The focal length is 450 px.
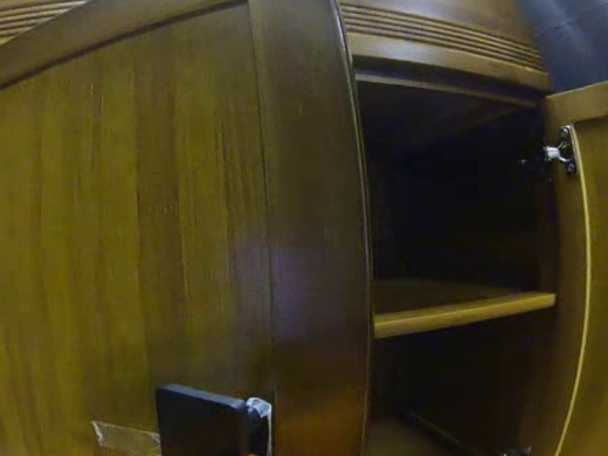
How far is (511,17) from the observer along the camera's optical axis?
374 mm

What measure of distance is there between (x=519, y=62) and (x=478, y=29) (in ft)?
0.17

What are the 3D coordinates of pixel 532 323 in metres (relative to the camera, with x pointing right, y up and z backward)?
(0.248, -0.105, -0.413)

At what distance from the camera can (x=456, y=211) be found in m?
0.55

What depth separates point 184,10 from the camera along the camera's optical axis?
0.15 metres

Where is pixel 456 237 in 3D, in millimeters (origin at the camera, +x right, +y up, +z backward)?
(201, -10, -549)

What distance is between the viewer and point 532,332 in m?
0.41

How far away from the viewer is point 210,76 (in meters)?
0.15

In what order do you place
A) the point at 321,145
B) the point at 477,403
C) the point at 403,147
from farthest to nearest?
the point at 403,147, the point at 477,403, the point at 321,145

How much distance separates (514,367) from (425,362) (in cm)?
21.3

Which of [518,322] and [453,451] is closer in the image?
[518,322]

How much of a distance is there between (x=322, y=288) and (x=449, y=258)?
18.43 inches

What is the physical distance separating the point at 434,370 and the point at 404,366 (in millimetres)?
89

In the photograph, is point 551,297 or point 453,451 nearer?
point 551,297

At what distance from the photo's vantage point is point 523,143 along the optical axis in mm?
411

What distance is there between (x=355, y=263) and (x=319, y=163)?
0.04 metres

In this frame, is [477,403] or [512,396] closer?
[512,396]

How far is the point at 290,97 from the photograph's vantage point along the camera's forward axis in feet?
0.46

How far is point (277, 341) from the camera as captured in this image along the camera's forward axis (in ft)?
0.46

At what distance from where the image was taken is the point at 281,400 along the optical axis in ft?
0.46

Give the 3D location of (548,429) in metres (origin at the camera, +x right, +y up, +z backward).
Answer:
(0.269, -0.220, -0.361)

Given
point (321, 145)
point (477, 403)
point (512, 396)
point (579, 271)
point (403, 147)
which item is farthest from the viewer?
point (403, 147)

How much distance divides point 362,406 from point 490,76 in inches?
13.19
